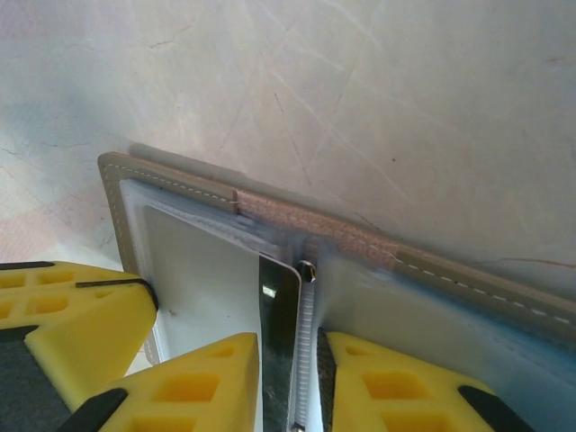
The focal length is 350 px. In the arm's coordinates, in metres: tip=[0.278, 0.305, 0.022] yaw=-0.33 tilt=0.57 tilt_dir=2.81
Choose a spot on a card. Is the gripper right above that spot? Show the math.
Card: pixel (277, 287)
Spot straight below the gripper: (294, 343)
Gap right in the picture ~ -0.006 m
Gap up in the picture ~ 0.016 m
Picture right, in the arm's axes = (cos(yaw), sin(yaw)) = (cos(-0.33), sin(-0.33)) = (0.946, -0.324)
Picture up, in the arm's axes = (-sin(yaw), cos(yaw)) = (0.324, 0.946)
Move = gap right * picture right + gap up * picture up = -0.006 * (0.946, -0.324) + 0.016 * (0.324, 0.946) = (0.000, 0.017) m
Target = tip + move = (0.278, 0.305) + (0.000, 0.017) = (0.278, 0.322) m
Length of the move = sqrt(0.000**2 + 0.017**2) = 0.017 m
Lined up (within 0.02 m)? 0.017 < 0.02, so yes
